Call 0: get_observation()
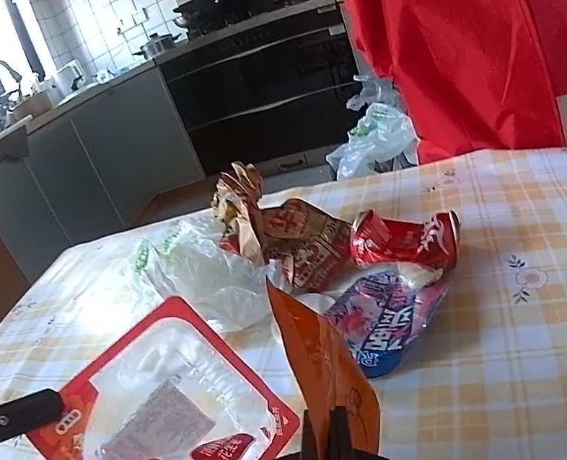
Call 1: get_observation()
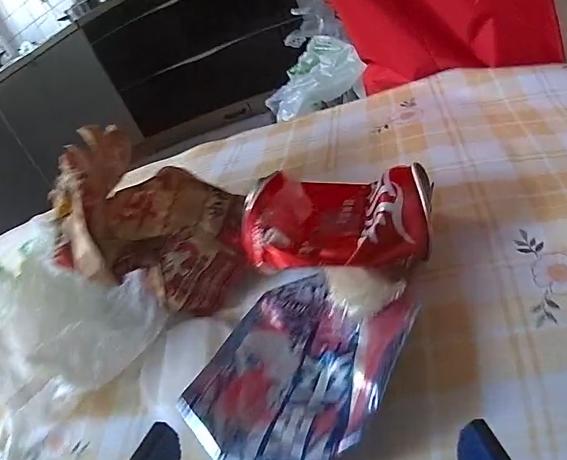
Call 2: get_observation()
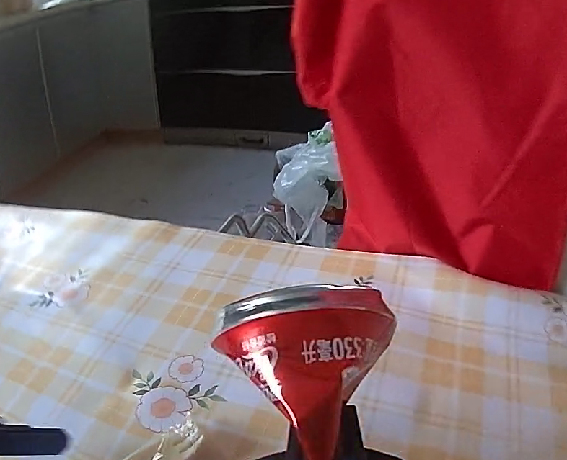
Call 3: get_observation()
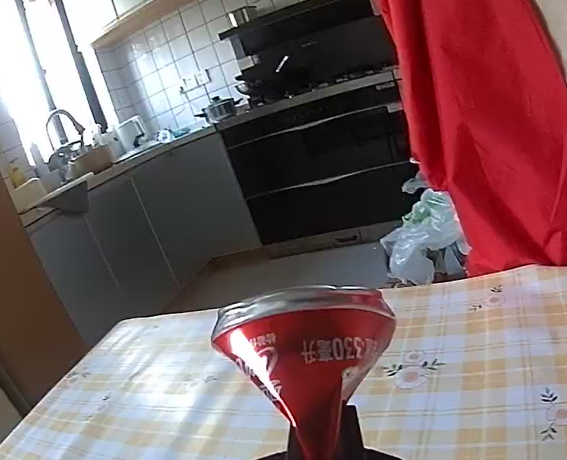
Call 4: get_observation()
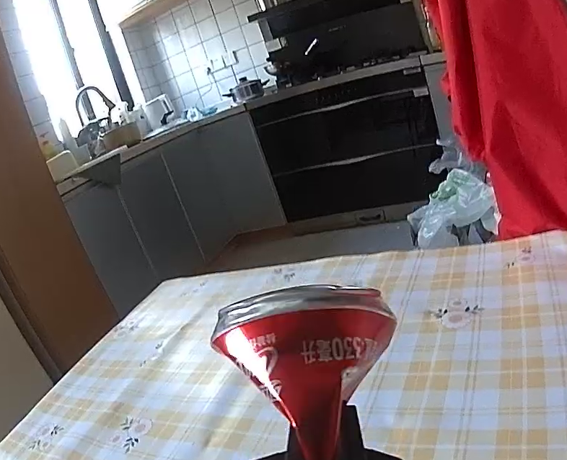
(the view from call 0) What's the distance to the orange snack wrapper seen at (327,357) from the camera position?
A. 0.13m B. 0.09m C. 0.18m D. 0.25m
A. 0.13m
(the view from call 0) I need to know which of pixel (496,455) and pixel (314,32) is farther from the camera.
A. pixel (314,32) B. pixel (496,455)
A. pixel (314,32)
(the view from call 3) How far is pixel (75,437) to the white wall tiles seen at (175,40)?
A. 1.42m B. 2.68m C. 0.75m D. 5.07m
B. 2.68m
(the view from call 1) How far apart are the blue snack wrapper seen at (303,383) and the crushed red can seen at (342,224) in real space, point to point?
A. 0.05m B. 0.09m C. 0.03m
B. 0.09m
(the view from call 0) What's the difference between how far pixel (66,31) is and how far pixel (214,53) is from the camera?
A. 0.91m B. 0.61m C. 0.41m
B. 0.61m
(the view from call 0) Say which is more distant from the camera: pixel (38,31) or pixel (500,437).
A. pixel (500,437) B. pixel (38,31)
B. pixel (38,31)
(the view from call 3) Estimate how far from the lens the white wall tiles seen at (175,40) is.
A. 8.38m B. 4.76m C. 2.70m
C. 2.70m
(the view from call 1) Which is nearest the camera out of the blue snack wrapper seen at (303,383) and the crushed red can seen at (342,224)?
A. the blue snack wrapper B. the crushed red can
A. the blue snack wrapper
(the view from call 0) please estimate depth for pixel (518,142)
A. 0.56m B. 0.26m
A. 0.56m
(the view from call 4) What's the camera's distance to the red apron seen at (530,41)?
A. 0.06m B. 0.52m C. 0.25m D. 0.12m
B. 0.52m
